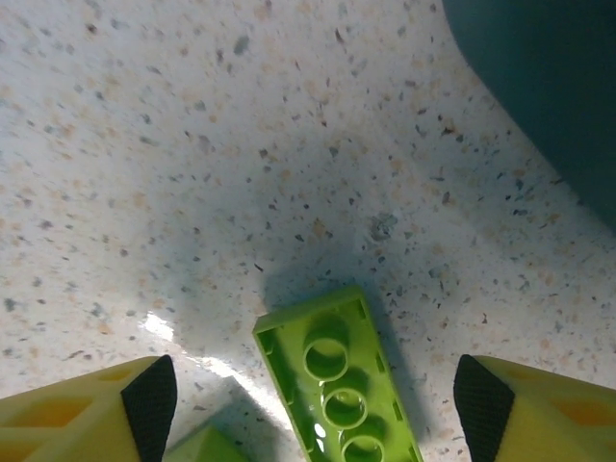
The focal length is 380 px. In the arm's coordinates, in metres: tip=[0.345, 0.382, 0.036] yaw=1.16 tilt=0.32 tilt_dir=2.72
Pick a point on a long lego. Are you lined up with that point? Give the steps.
Long lego: at (337, 380)
Spot straight below the gripper: (314, 355)
Gap right in the picture ≈ 0.007 m
Gap up in the picture ≈ -0.009 m
Picture right, in the arm's axes = (cos(yaw), sin(yaw)) = (cos(1.16), sin(1.16)) = (0.399, 0.917)
Picture up, in the arm's axes = (-sin(yaw), cos(yaw)) = (-0.917, 0.399)
Move = gap right · picture right + gap up · picture up = 0.007 · (0.399, 0.917) + (-0.009) · (-0.917, 0.399) = (0.011, 0.003) m
New position = tip + move = (0.345, 0.382) + (0.011, 0.003) = (0.356, 0.385) m
Length of the move = √(0.011² + 0.003²) = 0.011 m
Lined up (within 0.02 m)? 0.011 < 0.02, so yes
